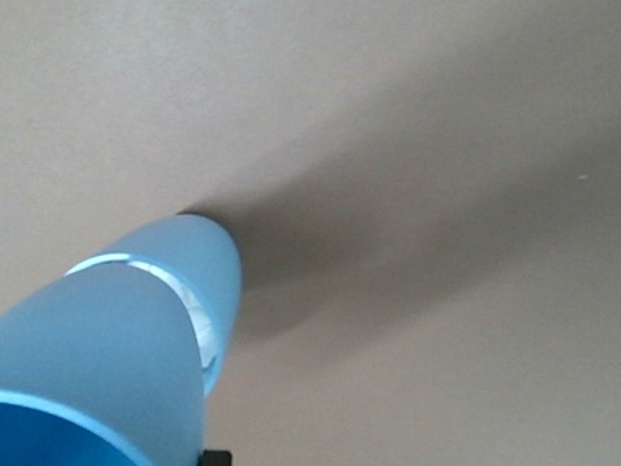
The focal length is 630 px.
### please estimate depth for the surface at 211,209
Answer in inches. Format: JSON
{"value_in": 13.6}

### How far into the scene is the surface at 538,39, counting from the camera (inches)? Format: JSON
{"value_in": 12.2}

### Is the surface at 462,419 or the surface at 108,408 the nearer one? Format: JSON
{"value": "surface at 108,408"}

### At what distance from the camera does the surface at 395,224 appear (inches)? Format: JSON
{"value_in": 13.4}

